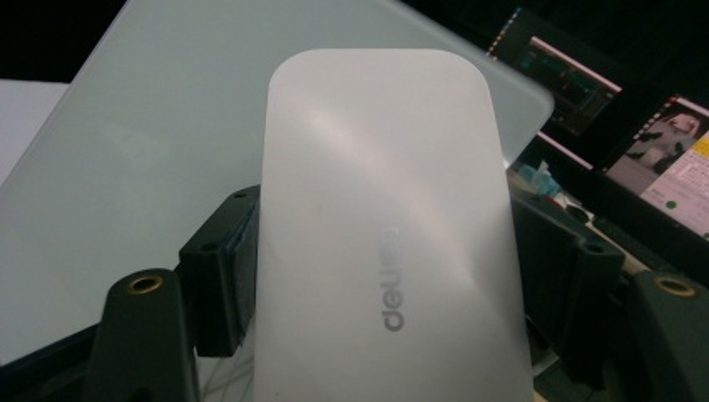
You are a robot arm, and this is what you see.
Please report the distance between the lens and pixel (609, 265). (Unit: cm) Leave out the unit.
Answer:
6.8
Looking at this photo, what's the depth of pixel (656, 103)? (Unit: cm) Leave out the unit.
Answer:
124.6
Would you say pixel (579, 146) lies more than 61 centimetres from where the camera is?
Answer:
Yes
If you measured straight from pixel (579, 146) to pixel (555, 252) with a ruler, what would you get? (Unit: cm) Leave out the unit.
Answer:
155.7
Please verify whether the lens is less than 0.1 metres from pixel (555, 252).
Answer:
Yes
